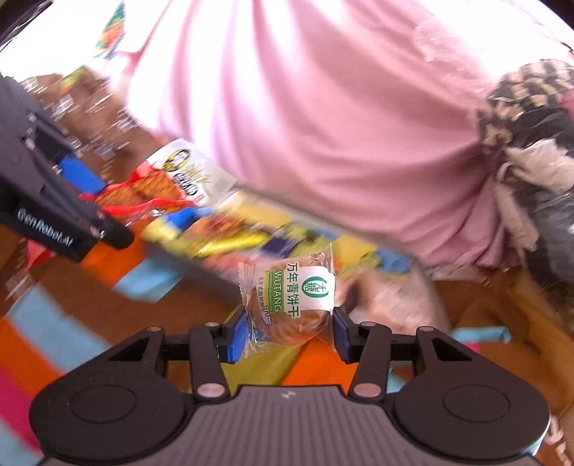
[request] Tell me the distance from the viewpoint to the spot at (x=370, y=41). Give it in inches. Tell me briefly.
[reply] From where the picture was taken, the spot at (x=370, y=41) is about 15.5 in away.
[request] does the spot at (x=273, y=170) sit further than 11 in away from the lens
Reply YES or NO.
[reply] YES
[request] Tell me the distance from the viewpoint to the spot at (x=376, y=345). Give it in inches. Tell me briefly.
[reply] The distance between the lens and the spot at (x=376, y=345) is 3.1 in.
